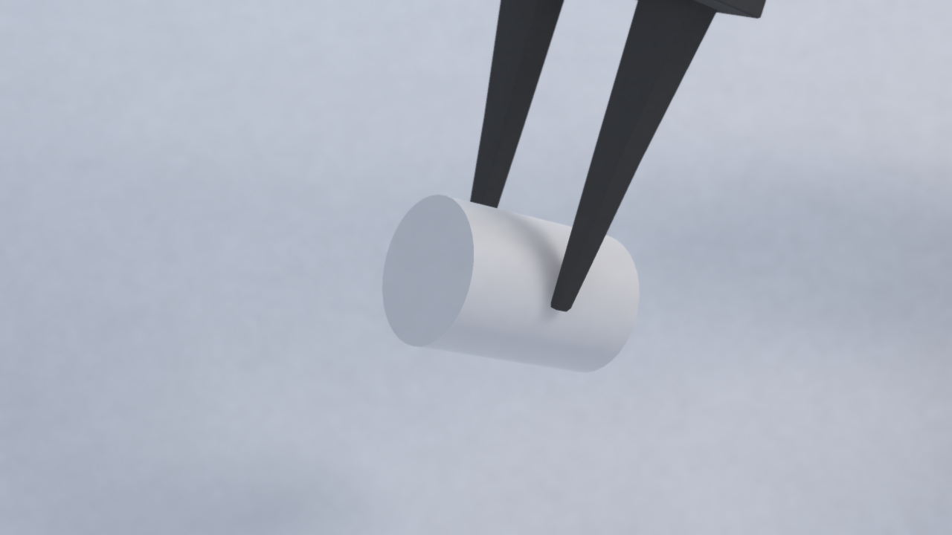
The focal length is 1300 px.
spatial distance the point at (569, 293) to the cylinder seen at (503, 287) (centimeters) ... 2
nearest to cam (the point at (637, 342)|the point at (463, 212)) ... point at (463, 212)
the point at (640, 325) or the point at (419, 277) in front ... point at (419, 277)
